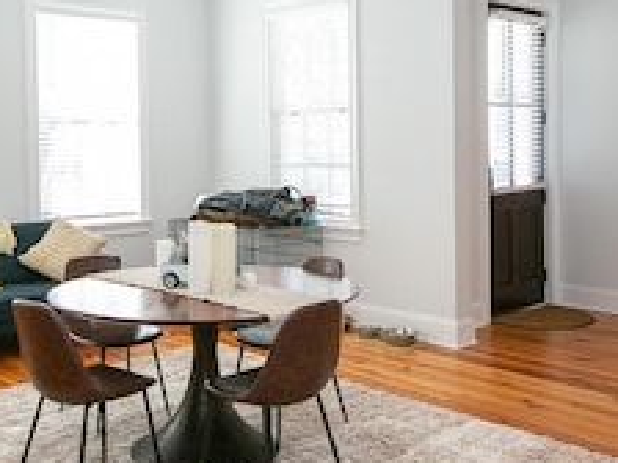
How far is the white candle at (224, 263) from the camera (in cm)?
348.8
